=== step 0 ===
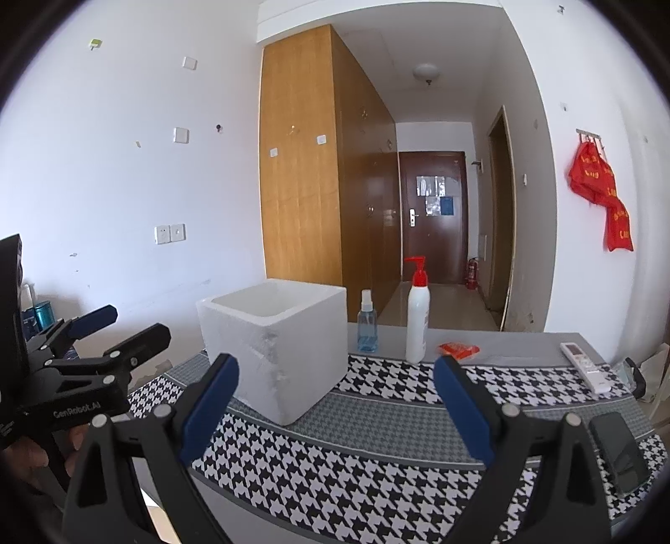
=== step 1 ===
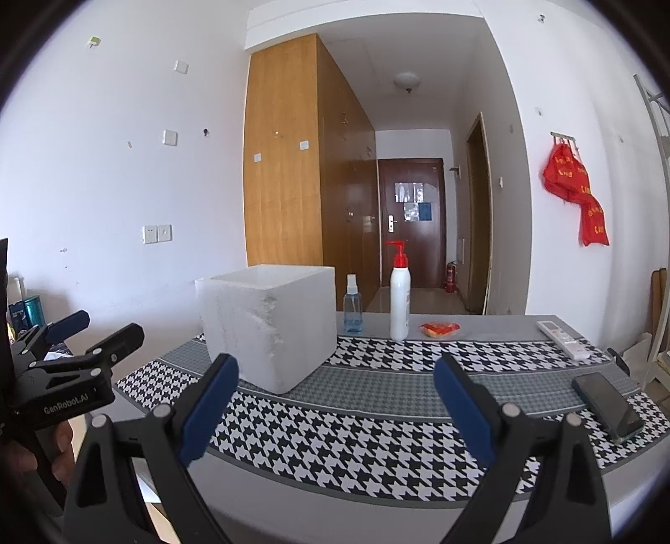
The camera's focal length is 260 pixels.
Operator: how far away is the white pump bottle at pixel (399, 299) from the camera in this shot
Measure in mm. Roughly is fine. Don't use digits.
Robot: four hundred eighty-five millimetres
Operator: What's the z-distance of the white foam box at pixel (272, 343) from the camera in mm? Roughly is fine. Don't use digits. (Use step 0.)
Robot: two hundred seventy-seven millimetres
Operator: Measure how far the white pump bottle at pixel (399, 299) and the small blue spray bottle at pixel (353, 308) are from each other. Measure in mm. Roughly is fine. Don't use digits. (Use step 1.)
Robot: one hundred eight millimetres
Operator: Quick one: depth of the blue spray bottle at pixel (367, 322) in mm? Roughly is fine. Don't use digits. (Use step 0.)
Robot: five hundred five millimetres
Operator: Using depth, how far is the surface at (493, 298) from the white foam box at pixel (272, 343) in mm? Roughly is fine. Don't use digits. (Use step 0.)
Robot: two thousand eight hundred ninety-four millimetres
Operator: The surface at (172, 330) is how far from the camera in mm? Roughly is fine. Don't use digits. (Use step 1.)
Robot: one thousand one hundred forty-eight millimetres
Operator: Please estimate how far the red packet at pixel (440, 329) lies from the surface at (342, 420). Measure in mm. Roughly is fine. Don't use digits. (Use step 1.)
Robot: two hundred ninety-nine millimetres
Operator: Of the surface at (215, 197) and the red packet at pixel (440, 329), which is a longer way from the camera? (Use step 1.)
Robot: the surface at (215, 197)
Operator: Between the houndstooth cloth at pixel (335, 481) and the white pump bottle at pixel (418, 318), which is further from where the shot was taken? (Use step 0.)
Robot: the white pump bottle
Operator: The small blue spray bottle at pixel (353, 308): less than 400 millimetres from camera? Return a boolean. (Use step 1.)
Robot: false
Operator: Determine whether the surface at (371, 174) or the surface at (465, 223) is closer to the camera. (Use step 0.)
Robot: the surface at (371, 174)
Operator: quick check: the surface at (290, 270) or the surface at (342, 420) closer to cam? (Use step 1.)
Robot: the surface at (342, 420)
